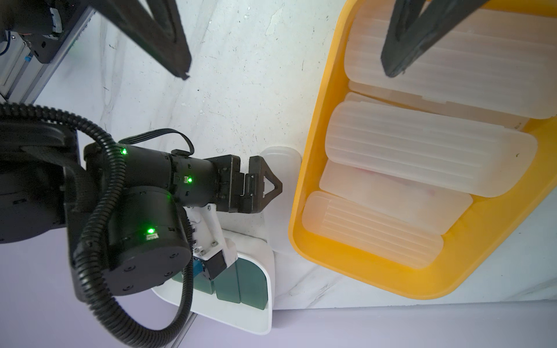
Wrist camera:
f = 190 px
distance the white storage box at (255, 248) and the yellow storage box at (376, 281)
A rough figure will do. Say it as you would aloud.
twenty-three centimetres
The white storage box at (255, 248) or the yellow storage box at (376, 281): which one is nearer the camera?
the yellow storage box
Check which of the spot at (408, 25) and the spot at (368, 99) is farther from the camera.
the spot at (368, 99)
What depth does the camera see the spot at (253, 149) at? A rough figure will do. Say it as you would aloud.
thirty-five centimetres
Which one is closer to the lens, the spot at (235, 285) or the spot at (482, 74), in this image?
the spot at (482, 74)
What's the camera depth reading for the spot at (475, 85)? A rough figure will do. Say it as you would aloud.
twenty centimetres
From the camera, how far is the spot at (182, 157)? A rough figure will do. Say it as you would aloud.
twenty-three centimetres
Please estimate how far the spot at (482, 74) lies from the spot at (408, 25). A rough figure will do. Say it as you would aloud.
twenty centimetres
